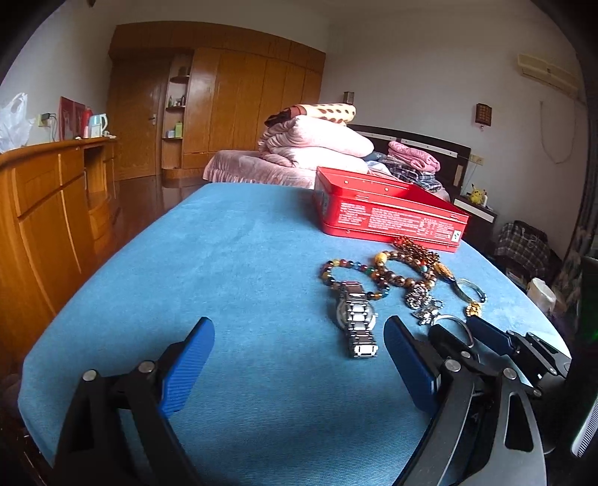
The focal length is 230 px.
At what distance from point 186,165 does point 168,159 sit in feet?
1.22

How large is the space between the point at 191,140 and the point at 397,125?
113.81 inches

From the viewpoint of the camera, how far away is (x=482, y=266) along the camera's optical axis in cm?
29.9

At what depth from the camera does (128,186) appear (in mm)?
2502

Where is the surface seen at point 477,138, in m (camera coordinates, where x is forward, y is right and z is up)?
(1.718, 1.987, 1.286)

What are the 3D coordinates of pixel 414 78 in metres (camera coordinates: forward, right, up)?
(2.070, 1.523, 2.323)

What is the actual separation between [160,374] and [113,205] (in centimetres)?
222.0

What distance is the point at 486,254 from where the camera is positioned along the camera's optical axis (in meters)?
1.78

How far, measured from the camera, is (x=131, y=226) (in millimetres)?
1446

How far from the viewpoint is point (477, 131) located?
1689mm

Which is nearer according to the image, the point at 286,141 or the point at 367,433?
the point at 367,433

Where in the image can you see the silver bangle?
(450, 317)

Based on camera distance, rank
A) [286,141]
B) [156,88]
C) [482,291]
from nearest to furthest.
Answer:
[482,291], [286,141], [156,88]

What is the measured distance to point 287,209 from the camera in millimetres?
390

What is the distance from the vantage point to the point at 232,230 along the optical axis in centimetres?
28.9

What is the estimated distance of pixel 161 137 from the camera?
9.138 feet

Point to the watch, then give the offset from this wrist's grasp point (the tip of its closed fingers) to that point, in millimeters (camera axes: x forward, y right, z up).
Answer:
(355, 318), offset (27, 41, -11)

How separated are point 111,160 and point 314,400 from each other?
2.38 meters

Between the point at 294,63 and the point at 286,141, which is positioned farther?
the point at 294,63
